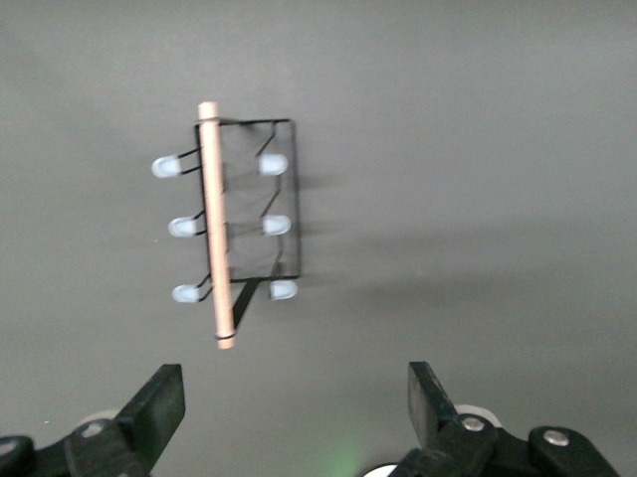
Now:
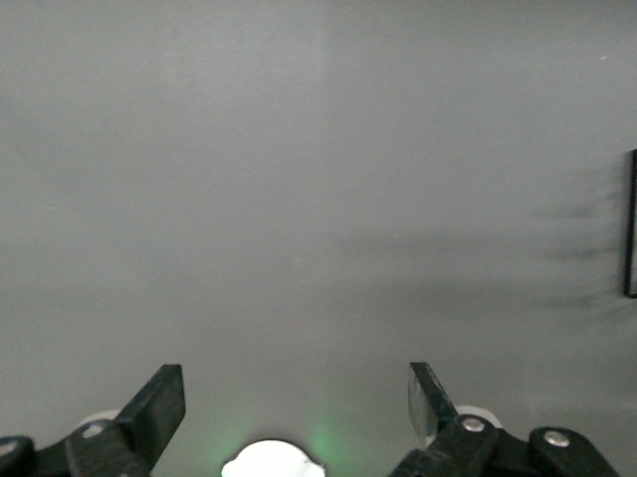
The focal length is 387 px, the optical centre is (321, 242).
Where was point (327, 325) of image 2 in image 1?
[451, 338]
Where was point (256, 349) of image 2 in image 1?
[376, 371]
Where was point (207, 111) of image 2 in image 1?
[325, 126]
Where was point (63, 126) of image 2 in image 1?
[169, 154]
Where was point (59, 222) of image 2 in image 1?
[164, 255]
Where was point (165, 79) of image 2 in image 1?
[280, 95]
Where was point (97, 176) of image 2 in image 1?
[205, 203]
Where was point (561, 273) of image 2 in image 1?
out of view
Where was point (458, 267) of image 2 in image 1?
[585, 266]
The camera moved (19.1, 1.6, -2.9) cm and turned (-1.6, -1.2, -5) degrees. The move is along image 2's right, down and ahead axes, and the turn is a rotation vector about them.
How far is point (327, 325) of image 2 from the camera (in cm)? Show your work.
Match in image 1: (451, 338)
Lens distortion: small
Corrected for the turn = (451, 338) rotated by (1.6, 1.2, 5) degrees = (451, 339)
Parallax in x = 451 - 327 = 124 px
Pixels from centre = 451 - 321 = 130 px
Depth = (focal length * move right - pixels from centre * move ahead) / parallax = (387 * 19.1 - 130 * (-2.9)) / 124 = (7391.7 - (-377)) / 124 = 7768.7 / 124 = 62.7 cm
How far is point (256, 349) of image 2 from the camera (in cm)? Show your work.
Match in image 1: (376, 371)
Lens distortion: small
Corrected for the turn = (376, 371) rotated by (1.6, 1.2, 5) degrees = (373, 364)
Parallax in x = 373 - 256 = 117 px
Pixels from centre = 373 - 321 = 52 px
Depth = (focal length * move right - pixels from centre * move ahead) / parallax = (387 * 19.1 - 52 * (-2.9)) / 117 = (7391.7 - (-150.8)) / 117 = 7542.5 / 117 = 64.5 cm
